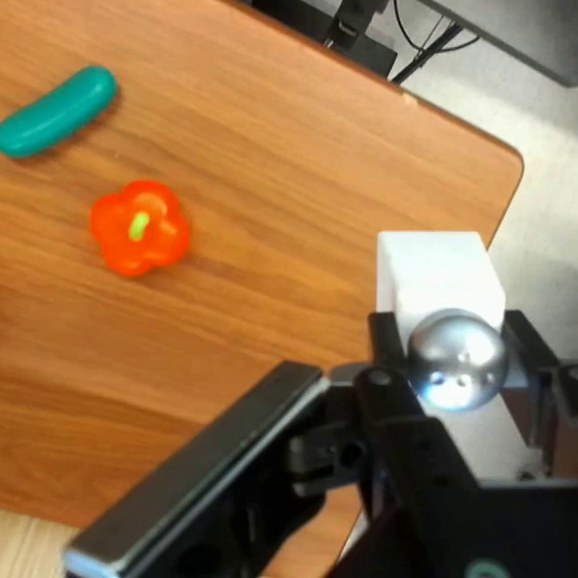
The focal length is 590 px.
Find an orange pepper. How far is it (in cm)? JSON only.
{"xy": [136, 223], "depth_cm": 31.4}
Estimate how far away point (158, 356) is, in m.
0.370
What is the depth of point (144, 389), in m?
0.373
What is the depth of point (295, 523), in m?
0.097
